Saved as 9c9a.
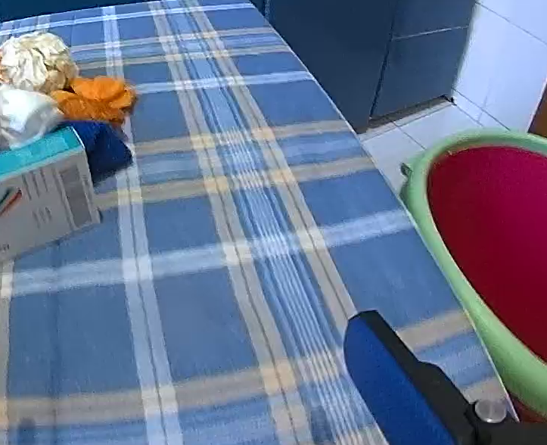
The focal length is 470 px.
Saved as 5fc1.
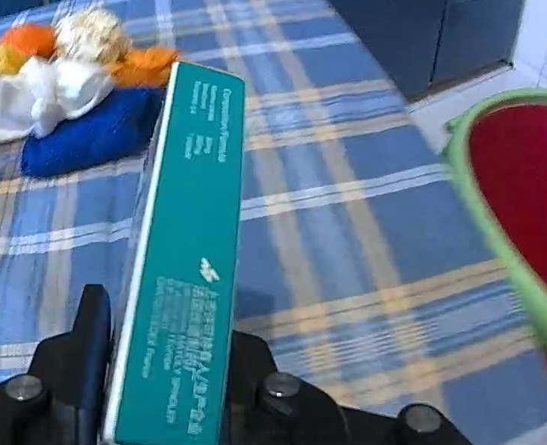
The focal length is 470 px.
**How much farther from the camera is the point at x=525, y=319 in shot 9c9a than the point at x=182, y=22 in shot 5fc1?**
5.9 cm

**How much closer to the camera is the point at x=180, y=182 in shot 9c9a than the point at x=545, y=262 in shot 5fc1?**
18.3 cm

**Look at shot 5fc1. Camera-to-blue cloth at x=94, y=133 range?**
23.0 cm

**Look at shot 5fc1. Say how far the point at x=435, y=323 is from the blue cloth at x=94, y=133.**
19.4 cm

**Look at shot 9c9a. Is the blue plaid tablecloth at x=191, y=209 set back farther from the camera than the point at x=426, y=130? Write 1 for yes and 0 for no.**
0

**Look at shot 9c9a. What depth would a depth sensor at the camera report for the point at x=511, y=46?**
115.0 cm

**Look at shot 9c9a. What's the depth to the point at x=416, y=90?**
124.4 cm

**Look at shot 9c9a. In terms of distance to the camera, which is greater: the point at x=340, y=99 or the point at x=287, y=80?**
The point at x=340, y=99

